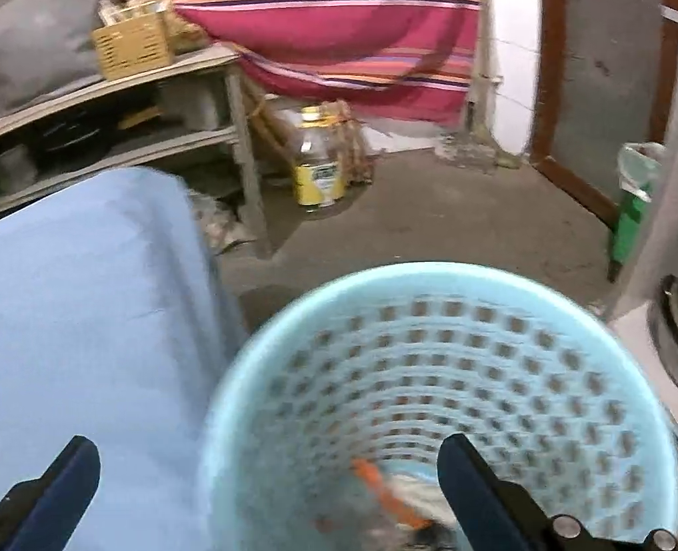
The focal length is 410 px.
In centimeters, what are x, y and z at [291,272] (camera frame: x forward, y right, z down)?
(106.8, -12.2, -0.7)

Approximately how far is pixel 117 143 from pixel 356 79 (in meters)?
0.801

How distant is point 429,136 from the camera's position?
158.2cm

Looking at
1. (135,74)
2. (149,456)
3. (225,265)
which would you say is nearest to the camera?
(149,456)

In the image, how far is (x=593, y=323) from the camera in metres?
0.227

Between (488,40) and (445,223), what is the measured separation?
0.858 meters

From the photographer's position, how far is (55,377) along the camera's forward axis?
21.5 cm

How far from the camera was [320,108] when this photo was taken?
1137 millimetres

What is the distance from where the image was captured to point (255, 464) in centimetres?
19.0

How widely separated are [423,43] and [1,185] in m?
1.399

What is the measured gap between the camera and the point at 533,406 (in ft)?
0.894

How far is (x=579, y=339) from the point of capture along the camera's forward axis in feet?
0.764

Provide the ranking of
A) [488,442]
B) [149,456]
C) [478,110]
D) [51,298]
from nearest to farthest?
1. [149,456]
2. [51,298]
3. [488,442]
4. [478,110]

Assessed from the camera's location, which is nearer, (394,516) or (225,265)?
(394,516)

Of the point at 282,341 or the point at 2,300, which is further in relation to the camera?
the point at 2,300

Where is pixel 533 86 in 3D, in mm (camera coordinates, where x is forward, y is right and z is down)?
(1393, 802, -760)

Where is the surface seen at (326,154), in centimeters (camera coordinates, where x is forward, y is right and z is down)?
(118.0, -2.9, -35.5)

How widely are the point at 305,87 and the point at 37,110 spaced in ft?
2.686

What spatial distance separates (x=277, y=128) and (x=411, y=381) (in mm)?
1062

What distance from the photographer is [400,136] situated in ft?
5.044

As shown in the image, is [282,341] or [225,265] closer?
[282,341]

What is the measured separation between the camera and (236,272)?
3.524ft

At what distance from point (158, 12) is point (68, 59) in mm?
234
